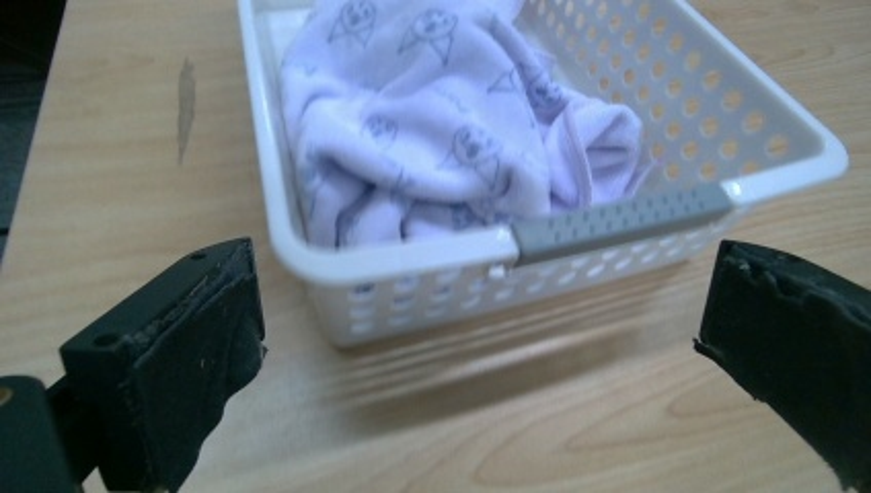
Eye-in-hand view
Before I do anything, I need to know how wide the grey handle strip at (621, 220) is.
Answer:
approx. 0.012 meters
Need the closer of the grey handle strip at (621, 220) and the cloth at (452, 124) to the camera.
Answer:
the grey handle strip
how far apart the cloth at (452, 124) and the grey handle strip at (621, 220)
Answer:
approx. 0.083 meters
